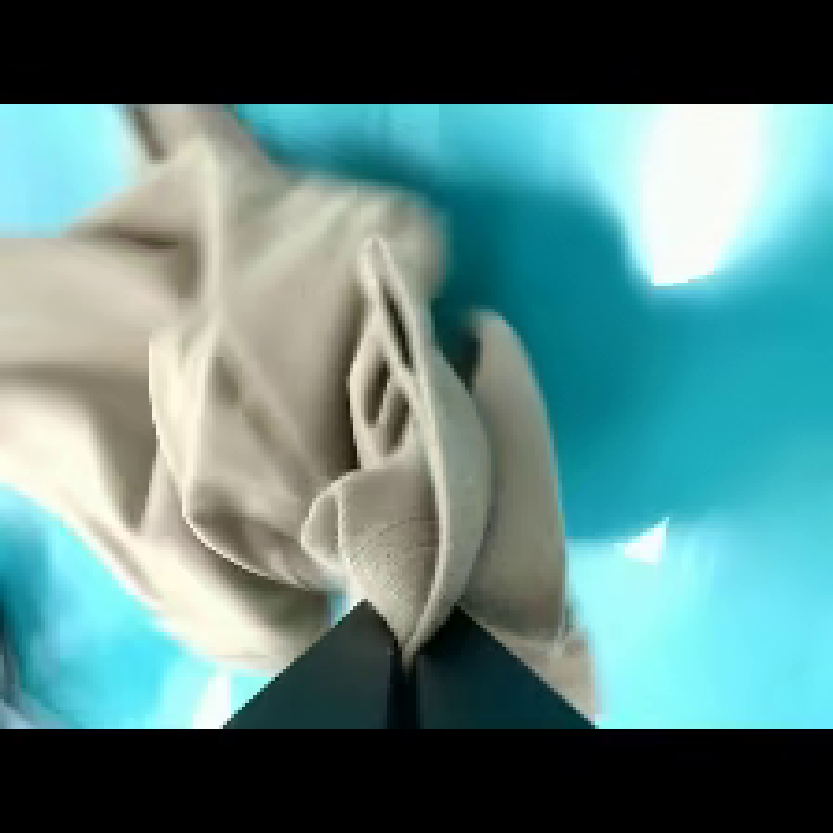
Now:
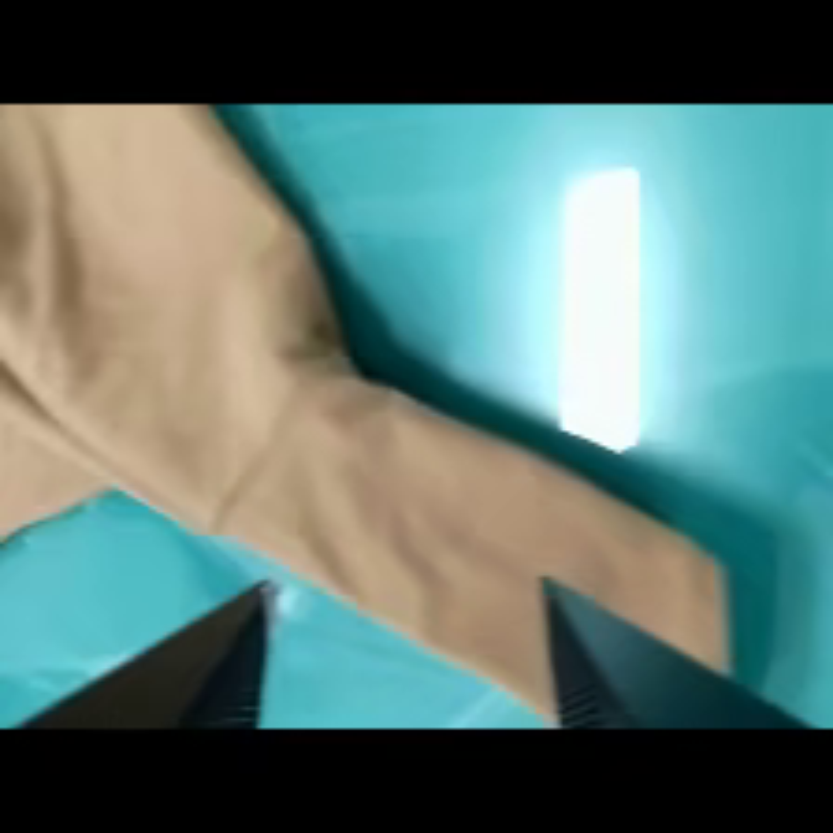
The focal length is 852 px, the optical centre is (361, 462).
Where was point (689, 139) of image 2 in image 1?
out of view
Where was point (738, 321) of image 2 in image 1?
out of view
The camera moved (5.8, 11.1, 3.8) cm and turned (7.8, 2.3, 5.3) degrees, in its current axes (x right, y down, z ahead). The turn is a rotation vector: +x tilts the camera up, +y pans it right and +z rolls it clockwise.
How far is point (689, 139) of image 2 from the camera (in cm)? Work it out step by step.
Match in image 1: out of view, so can't triangulate
Depth by eye ≈ 22.0 cm
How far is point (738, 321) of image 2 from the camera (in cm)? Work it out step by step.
Match in image 1: out of view, so can't triangulate
Depth by eye ≈ 22.6 cm
